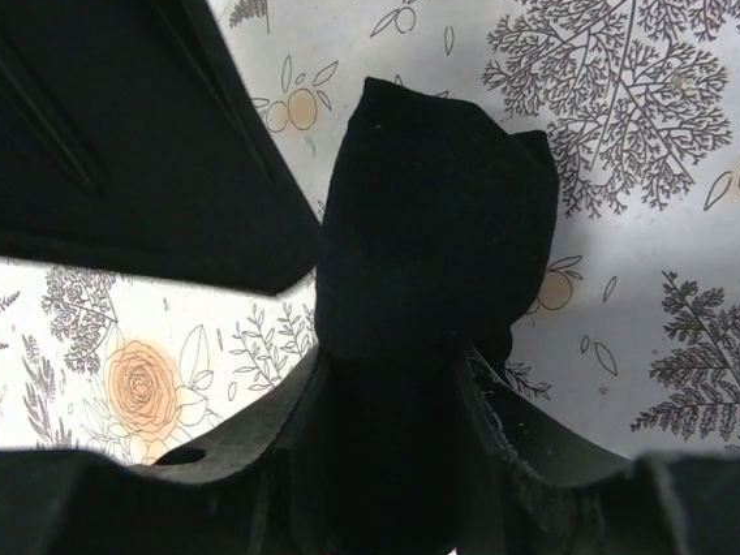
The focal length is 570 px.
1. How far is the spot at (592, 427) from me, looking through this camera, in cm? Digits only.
14.5
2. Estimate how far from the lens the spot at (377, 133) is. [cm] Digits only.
12.3
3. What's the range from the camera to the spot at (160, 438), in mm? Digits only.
223
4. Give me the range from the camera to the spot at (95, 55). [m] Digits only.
0.071
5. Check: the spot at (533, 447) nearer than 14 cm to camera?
Yep.
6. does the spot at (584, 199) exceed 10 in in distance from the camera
Nope.
